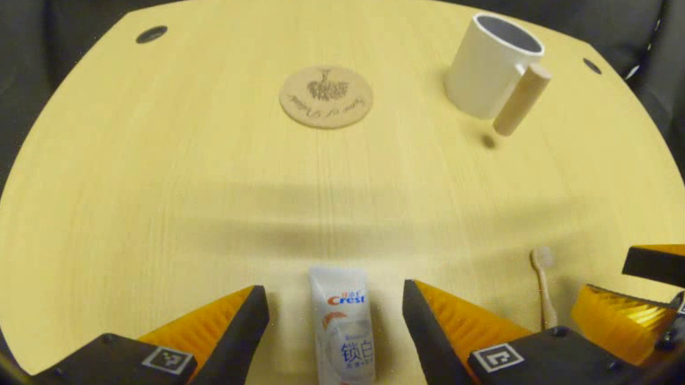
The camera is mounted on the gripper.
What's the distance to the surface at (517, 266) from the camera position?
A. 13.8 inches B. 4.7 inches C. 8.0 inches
C
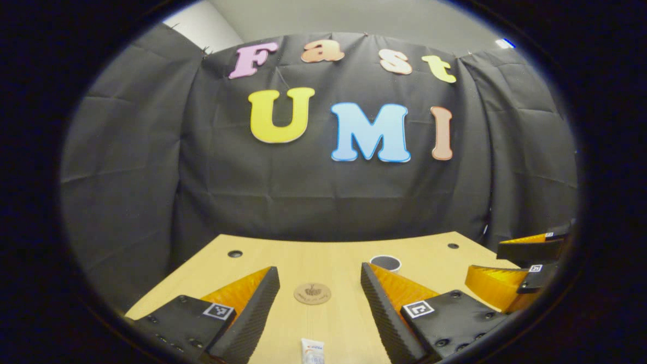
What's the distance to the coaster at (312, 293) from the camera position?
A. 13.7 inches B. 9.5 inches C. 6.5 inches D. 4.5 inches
A
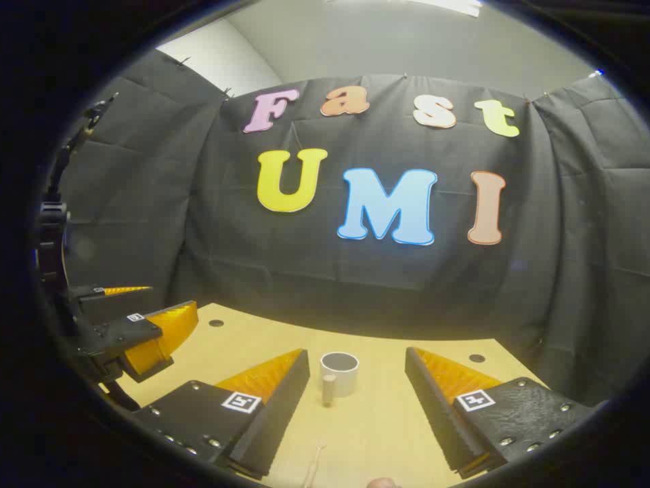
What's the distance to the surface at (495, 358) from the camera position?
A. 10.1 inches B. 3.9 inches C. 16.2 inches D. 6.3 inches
C
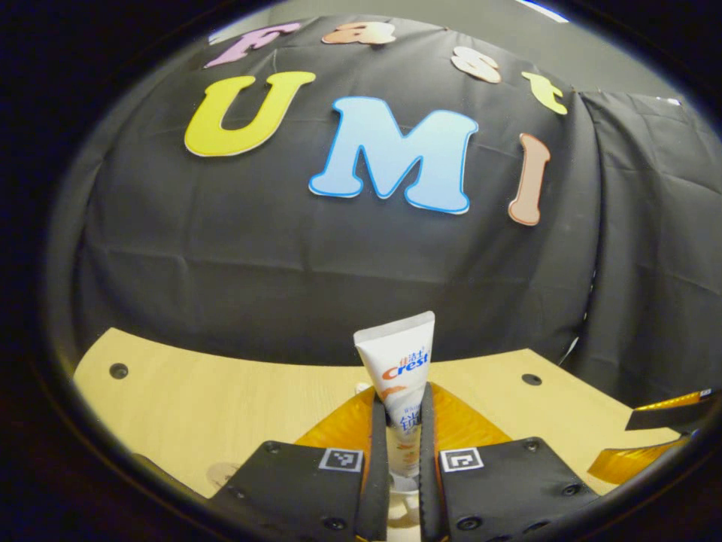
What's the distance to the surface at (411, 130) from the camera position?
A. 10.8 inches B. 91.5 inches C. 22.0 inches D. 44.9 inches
C
